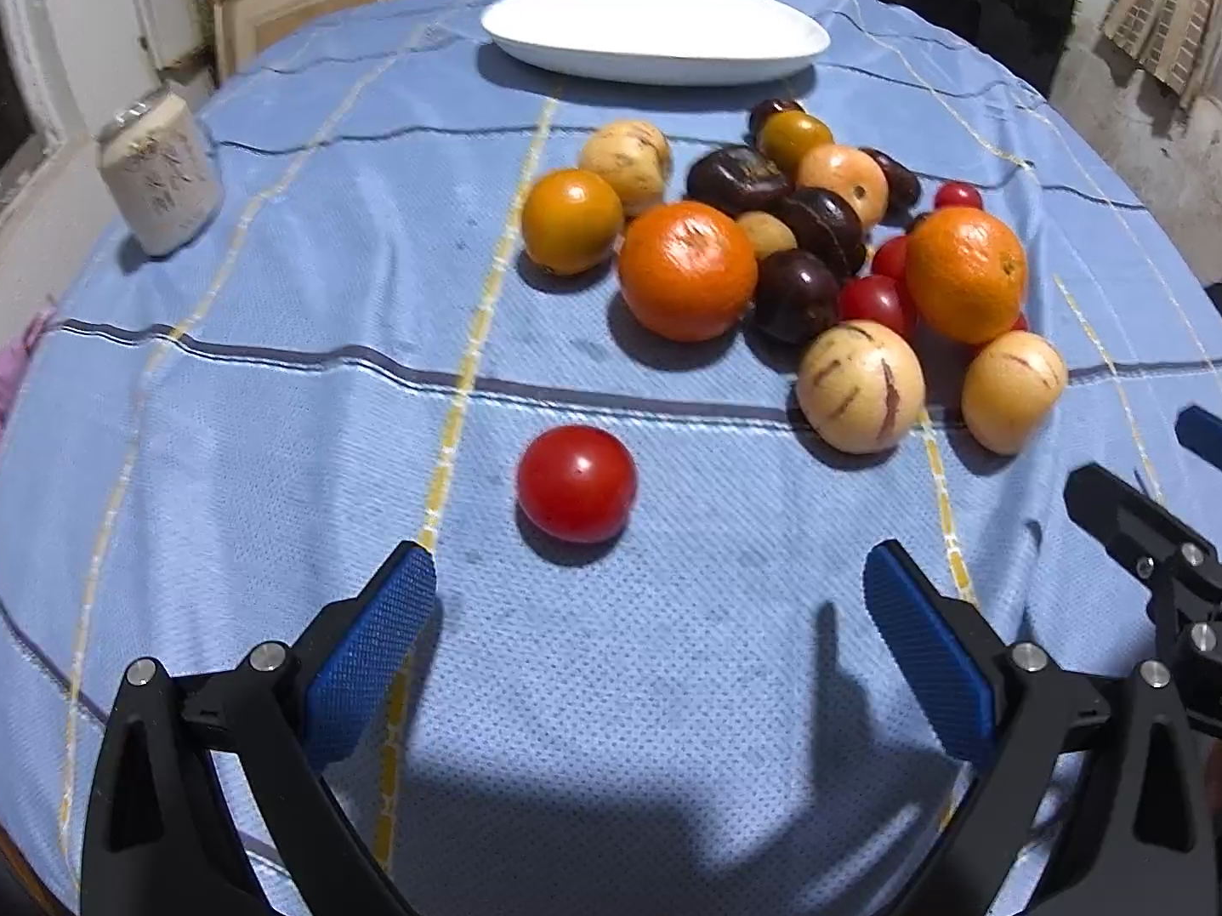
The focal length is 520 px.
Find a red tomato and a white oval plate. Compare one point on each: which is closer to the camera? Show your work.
Red tomato: pixel (577, 476), depth ≈ 12.1 cm
White oval plate: pixel (611, 26), depth ≈ 35.1 cm
Compare the depths: 12.1 < 35.1
Closer to the camera: red tomato
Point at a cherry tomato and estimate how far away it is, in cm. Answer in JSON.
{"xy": [955, 192], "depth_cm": 21.7}
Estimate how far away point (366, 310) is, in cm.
17.8
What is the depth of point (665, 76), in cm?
25.9
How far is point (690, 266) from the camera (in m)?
0.15
